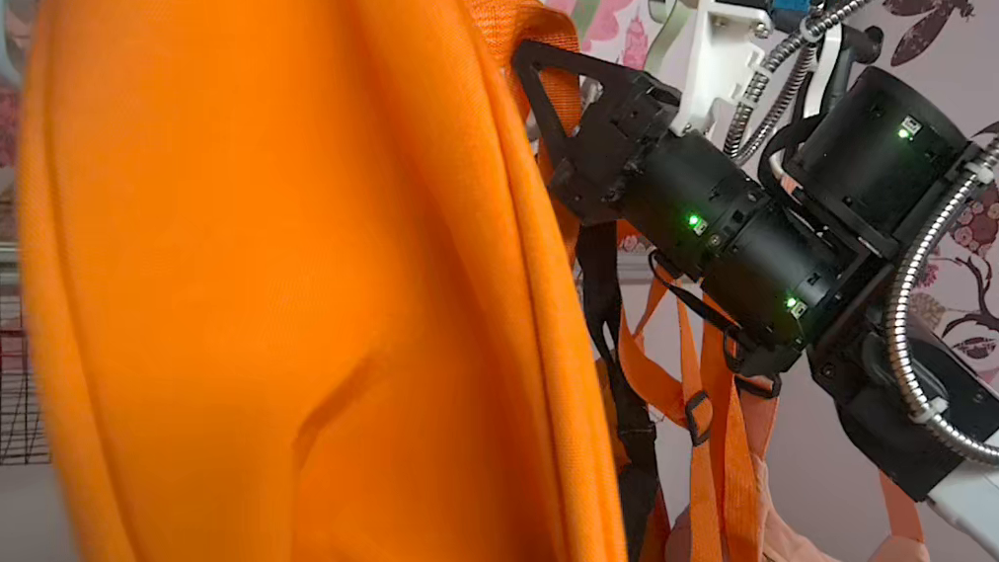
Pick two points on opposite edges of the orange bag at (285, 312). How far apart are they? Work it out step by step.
Physical size ~ 6.5 cm
Edge pixels: (36, 373), (564, 246)
Size in the image = sqrt((564 - 36)**2 + (373 - 246)**2) = 543 px
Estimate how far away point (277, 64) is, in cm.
9.2
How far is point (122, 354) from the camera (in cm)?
8.3
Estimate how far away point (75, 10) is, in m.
0.084
